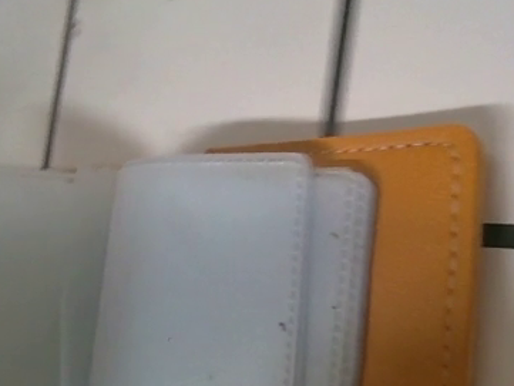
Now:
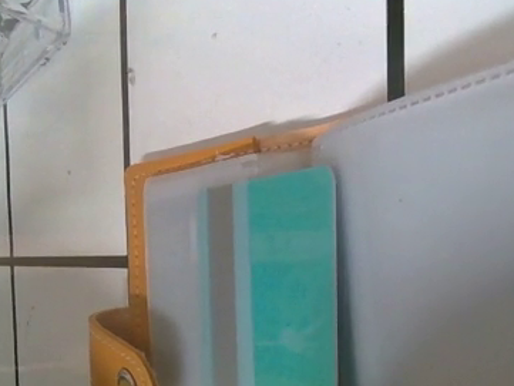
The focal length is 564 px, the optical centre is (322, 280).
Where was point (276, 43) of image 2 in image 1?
[233, 11]
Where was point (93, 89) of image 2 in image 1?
[32, 37]
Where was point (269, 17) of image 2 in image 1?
out of view
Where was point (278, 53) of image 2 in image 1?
[233, 21]
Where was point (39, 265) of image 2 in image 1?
out of view
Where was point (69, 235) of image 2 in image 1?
out of view
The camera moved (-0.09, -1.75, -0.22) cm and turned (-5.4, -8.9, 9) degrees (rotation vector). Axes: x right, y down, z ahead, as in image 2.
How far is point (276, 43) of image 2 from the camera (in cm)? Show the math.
Match in image 1: (233, 11)
Lens distortion: small
Corrected for the turn = (233, 11) rotated by (5.4, 8.9, -9) degrees = (272, -40)
Disparity in y = -40 - 43 = -83 px
Pixels from centre = -40 - 280 = -320 px
Depth = (focal length * move down - pixels from centre * move ahead) / disparity = (564 * (-1.75) - (-320) * (-0.22)) / (-83) = (-987 - 70.4) / (-83) = -1057.4 / (-83) = 12.7 cm
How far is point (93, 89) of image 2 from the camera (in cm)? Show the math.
Match in image 1: (32, 37)
Lens distortion: small
Corrected for the turn = (32, 37) rotated by (5.4, 8.9, -9) degrees = (89, 32)
Disparity in y = 32 - 89 = -57 px
Pixels from centre = 32 - 280 = -248 px
Depth = (focal length * move down - pixels from centre * move ahead) / disparity = (564 * (-1.75) - (-248) * (-0.22)) / (-57) = (-987 - 54.56) / (-57) = -1041.56 / (-57) = 18.3 cm
